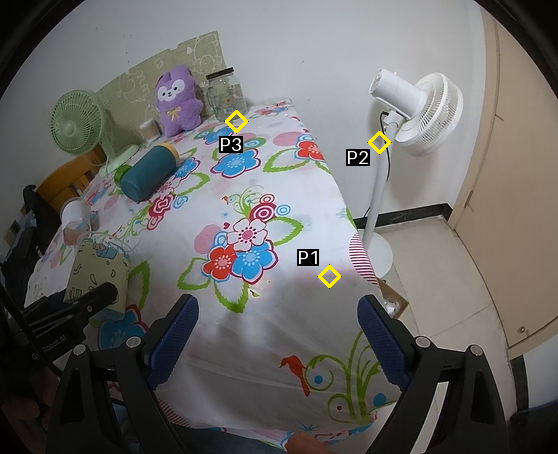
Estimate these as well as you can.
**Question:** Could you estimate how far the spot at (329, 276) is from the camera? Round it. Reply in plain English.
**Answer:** About 6 inches from the camera.

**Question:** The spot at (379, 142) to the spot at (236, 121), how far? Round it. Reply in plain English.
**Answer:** About 22 inches, straight-line.

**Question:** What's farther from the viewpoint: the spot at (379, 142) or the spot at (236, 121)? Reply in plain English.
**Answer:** The spot at (379, 142), it's more distant.

